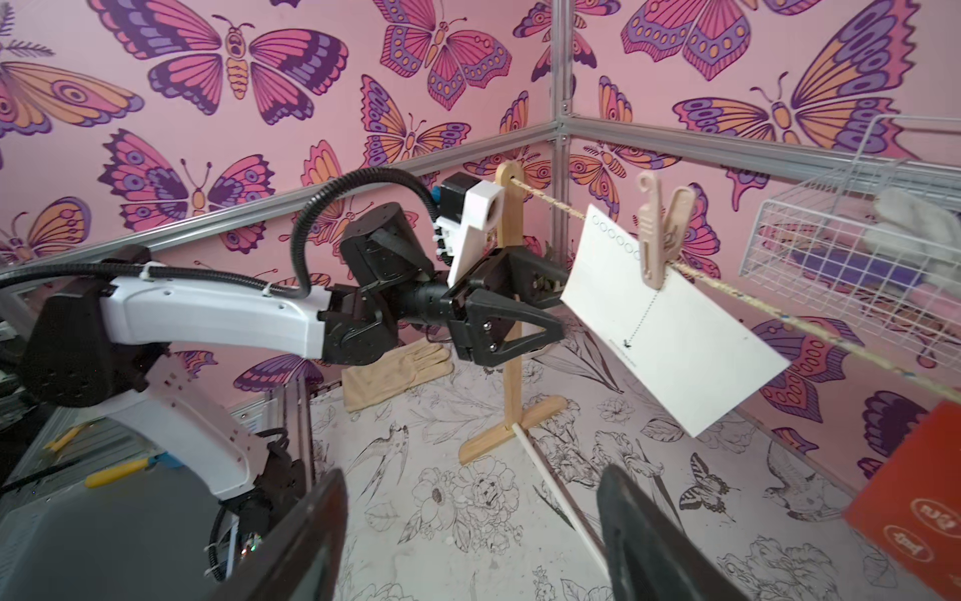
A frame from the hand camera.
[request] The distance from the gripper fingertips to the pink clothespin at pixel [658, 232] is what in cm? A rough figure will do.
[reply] 16 centimetres
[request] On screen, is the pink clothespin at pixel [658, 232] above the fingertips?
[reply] yes
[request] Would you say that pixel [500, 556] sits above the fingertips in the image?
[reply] no
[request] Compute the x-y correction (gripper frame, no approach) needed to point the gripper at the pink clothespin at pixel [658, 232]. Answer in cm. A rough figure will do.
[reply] right: 10 centimetres, up: 3 centimetres
